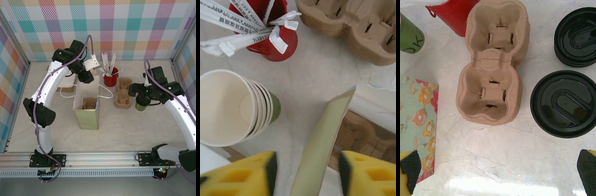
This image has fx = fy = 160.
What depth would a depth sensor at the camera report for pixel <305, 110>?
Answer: Looks like 13.5 inches.
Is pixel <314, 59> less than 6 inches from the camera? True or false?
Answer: false
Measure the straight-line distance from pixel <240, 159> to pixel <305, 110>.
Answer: About 6.6 inches.
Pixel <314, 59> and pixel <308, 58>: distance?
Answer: The distance is about 0.5 inches.
